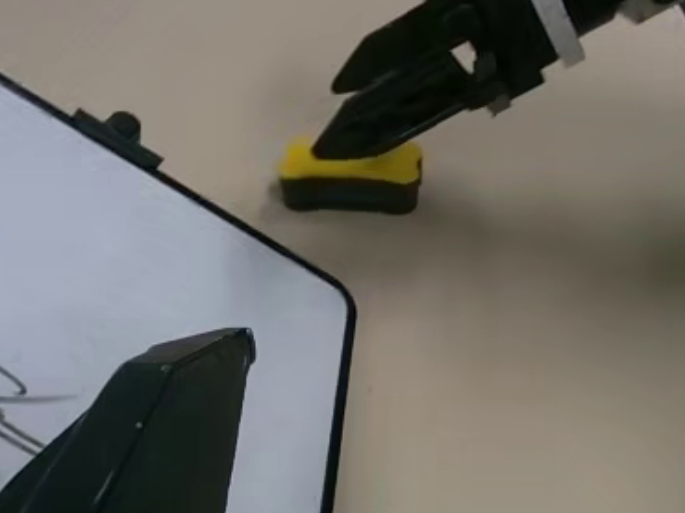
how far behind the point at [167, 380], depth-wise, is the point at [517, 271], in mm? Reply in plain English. Just about 280 mm.
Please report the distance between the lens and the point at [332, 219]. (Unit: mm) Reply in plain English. Approximately 393 mm.
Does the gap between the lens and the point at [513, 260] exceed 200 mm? Yes
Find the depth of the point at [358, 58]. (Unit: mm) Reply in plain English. That's 357 mm.
